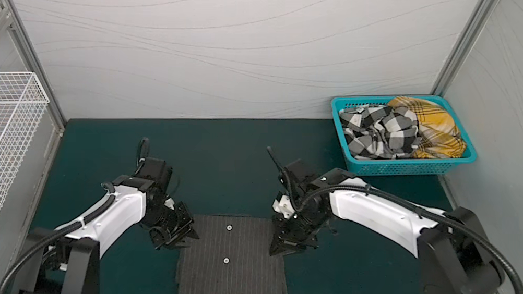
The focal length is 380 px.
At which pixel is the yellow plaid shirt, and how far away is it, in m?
(440, 138), 1.055 m
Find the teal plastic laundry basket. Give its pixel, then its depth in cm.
(428, 167), 105.9 cm
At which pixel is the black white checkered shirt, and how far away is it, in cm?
(372, 131), 112.0 cm
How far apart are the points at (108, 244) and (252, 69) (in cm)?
75.7
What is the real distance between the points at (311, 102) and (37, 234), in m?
0.939
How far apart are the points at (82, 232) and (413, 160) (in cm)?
92.1
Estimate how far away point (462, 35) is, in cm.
104.2
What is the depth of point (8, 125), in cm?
68.0
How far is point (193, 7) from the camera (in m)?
0.969
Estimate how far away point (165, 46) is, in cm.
106.8
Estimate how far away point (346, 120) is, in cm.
116.0
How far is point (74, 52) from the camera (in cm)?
106.7
